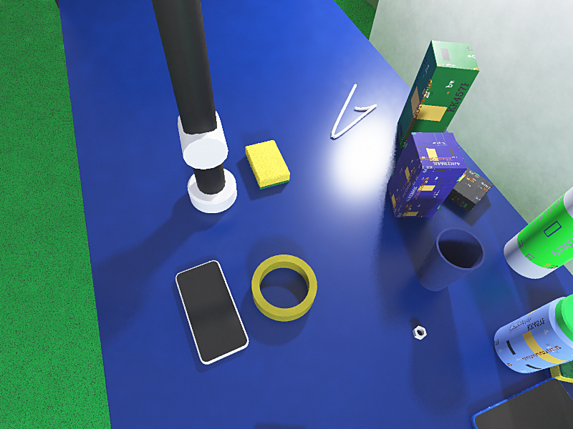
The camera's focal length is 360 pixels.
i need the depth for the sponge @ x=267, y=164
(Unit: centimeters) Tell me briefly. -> 67.5cm or so.
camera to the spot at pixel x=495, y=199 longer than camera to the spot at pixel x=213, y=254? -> yes
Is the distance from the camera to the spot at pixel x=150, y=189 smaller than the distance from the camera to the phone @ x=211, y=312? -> no
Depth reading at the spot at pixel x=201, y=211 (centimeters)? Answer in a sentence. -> It's 63.7cm away.
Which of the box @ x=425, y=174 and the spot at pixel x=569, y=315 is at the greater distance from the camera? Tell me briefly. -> The box @ x=425, y=174.
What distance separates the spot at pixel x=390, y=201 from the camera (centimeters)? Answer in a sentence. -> The depth is 67.4cm.
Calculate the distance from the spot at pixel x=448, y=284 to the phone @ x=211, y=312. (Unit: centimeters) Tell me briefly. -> Straight line: 35.8cm.
